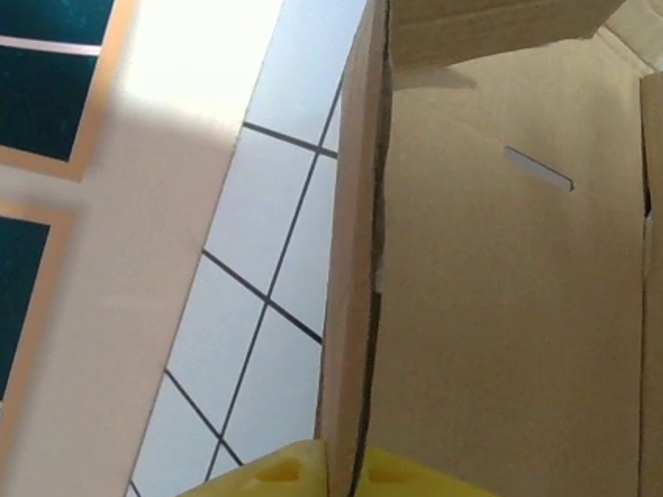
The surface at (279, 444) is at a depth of 14.2 inches.
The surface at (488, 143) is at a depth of 6.7 inches.
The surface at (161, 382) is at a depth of 19.0 inches.
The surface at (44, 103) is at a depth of 14.6 inches.
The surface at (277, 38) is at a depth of 17.2 inches.
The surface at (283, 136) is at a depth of 16.1 inches.
